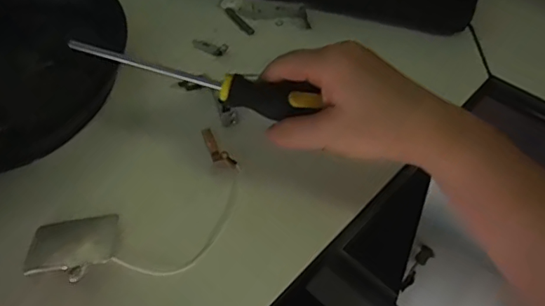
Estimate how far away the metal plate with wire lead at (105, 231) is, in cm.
37.3
